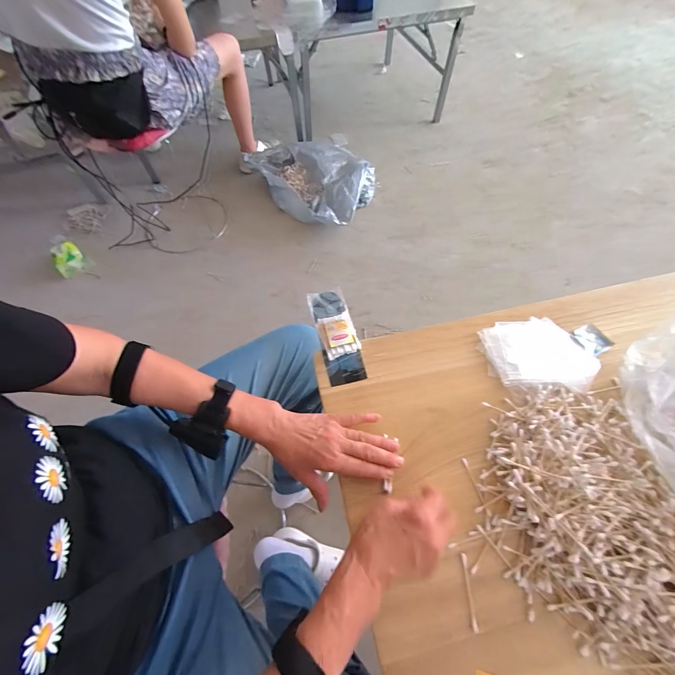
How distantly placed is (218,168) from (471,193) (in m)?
1.21

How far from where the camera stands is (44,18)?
26.46 inches

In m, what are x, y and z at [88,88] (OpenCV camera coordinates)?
(-0.635, -0.636, 0.784)

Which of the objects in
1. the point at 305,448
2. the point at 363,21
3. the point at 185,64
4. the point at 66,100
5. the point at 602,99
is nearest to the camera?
the point at 305,448

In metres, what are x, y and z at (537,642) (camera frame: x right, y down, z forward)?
(0.220, 0.335, 0.338)

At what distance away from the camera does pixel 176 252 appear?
4.231 ft

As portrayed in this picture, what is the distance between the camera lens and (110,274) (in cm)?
122.2

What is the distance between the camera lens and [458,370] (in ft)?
1.61

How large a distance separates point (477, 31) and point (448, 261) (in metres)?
1.91

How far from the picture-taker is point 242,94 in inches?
45.72

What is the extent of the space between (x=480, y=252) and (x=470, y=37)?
1.72 m

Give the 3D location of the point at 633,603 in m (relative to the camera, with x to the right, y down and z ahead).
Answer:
(0.314, 0.282, 0.326)

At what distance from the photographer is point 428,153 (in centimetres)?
158.8

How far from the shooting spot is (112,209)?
1384mm

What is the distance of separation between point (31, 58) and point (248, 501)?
1237 millimetres

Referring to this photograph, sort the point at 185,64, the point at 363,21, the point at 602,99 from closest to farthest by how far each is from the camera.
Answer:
1. the point at 185,64
2. the point at 363,21
3. the point at 602,99

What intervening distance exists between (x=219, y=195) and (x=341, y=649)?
159.4cm

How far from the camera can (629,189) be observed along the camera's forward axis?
1377mm

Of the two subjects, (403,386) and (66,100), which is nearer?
(403,386)

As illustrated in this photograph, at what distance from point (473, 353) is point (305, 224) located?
3.545ft

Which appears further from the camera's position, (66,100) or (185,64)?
(185,64)

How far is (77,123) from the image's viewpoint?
84.5cm

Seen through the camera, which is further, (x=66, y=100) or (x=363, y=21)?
(x=363, y=21)
